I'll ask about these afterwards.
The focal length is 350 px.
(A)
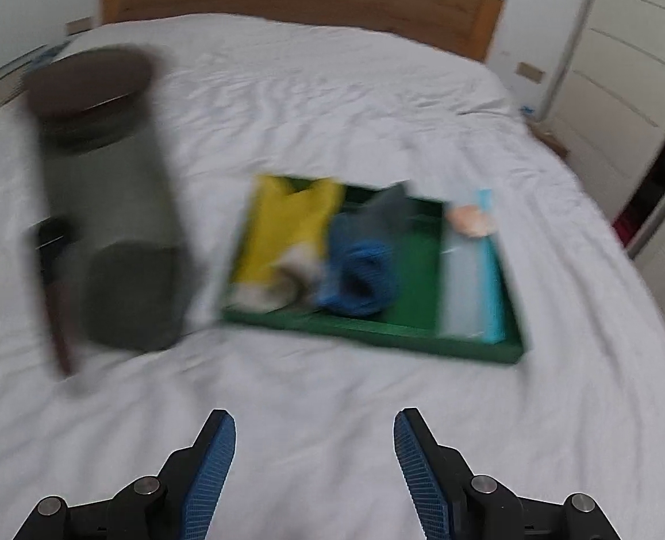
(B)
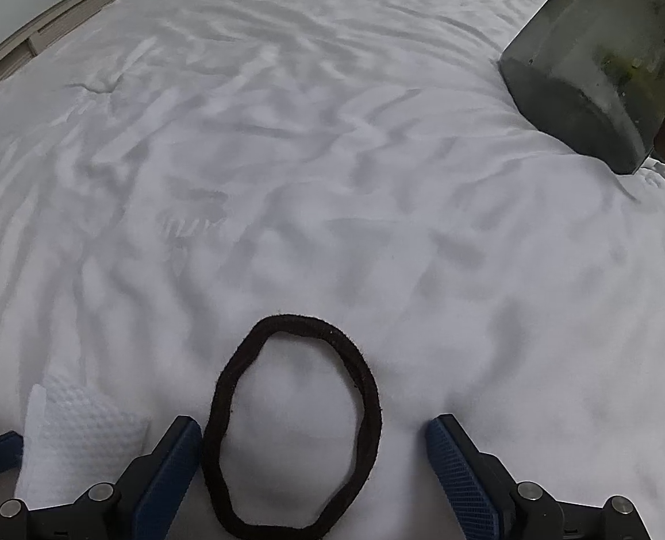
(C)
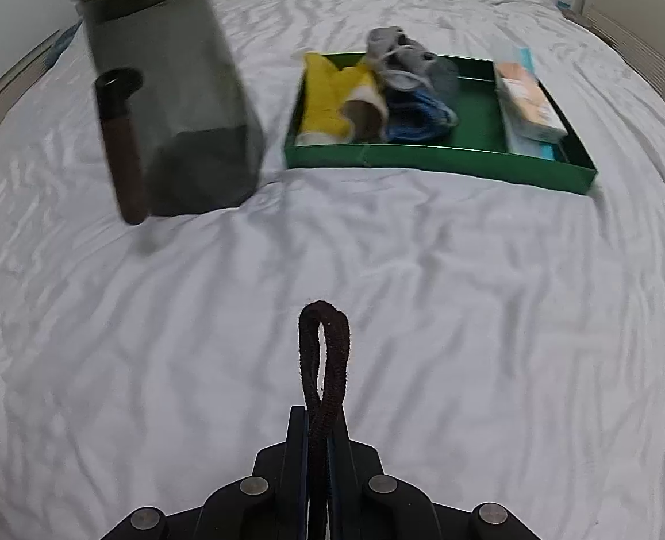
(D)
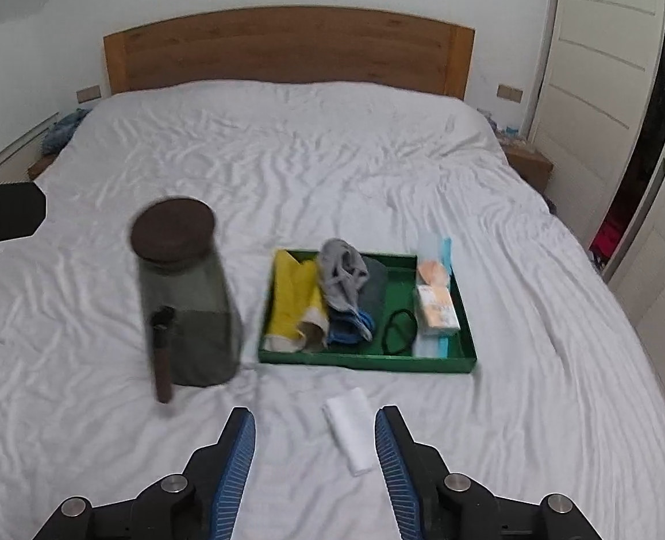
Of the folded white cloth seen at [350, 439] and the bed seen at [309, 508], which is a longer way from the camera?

The folded white cloth

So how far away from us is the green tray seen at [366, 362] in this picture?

About 40.8 cm

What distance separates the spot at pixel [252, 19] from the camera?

About 131.5 cm

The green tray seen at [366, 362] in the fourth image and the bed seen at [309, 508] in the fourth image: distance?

About 17.9 cm

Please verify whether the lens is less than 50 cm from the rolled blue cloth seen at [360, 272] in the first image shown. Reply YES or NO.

YES

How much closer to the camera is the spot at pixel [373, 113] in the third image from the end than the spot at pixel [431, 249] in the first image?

22.9 cm

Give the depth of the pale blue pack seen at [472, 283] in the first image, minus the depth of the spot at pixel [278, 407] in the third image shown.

23.0 cm

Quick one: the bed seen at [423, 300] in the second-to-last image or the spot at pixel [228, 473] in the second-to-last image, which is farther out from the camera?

The bed seen at [423, 300] in the second-to-last image

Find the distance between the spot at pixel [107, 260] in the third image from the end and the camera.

About 16.3 cm

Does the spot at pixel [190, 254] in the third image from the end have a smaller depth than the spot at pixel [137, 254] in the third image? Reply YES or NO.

YES

